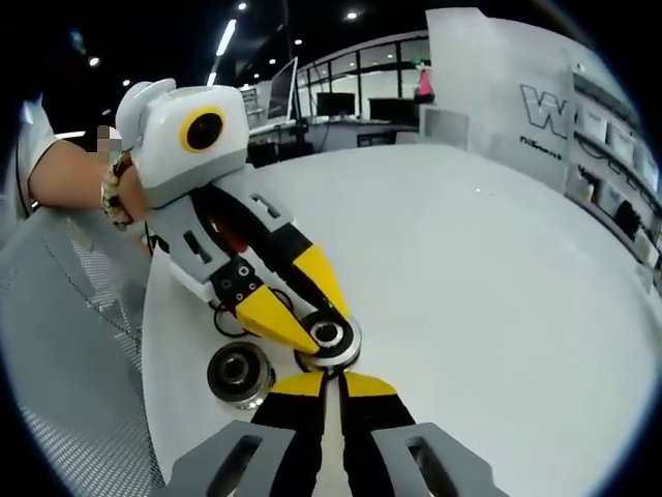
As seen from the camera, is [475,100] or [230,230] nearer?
[230,230]

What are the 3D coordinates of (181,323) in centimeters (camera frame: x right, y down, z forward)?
(-13.3, 5.2, 15.3)

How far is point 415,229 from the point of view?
248 mm

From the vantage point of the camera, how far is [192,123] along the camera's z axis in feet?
0.229

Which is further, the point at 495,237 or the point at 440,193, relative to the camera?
the point at 440,193

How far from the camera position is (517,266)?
0.187m

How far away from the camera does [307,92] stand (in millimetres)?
3714

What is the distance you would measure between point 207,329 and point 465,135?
1854mm

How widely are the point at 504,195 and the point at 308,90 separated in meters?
4.966

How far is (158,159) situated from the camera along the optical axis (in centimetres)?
6.9

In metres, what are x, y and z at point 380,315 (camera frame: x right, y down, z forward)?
(0.034, 0.038, 0.157)

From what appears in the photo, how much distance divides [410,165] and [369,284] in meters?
0.448

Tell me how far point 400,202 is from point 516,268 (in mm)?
191

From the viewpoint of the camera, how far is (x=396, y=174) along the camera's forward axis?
0.424 metres

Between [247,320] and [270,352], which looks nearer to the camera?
[247,320]

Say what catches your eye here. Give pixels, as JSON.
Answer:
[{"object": "rubber ring", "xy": [332, 371]}]

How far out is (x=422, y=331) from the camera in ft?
0.467

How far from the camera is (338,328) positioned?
0.125m
